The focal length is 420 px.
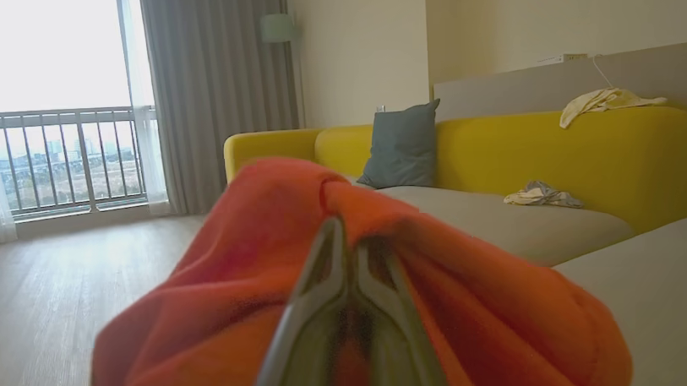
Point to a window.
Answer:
[44,84]

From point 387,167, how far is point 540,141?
29.62 inches

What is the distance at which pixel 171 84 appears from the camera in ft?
10.560

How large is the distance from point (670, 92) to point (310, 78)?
8.699 feet

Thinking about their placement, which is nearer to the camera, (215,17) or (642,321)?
(642,321)

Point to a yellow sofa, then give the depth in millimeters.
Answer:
(586, 150), 1305 millimeters

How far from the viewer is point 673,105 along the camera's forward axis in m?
1.282

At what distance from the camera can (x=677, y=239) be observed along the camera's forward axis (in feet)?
2.988

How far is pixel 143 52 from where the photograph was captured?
3154 mm

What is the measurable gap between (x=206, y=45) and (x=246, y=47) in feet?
1.054

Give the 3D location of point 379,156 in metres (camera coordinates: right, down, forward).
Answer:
(0.181, -0.182, 2.072)

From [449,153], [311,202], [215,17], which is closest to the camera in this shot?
[311,202]

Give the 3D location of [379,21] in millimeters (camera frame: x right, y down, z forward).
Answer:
(228, -1087, 2583)

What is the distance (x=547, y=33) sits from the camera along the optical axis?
190.4 cm

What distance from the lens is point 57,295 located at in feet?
6.133

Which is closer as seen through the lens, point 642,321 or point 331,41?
point 642,321

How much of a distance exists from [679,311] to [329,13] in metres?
2.954

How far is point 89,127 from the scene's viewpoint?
3.099m

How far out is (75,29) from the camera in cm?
297.2
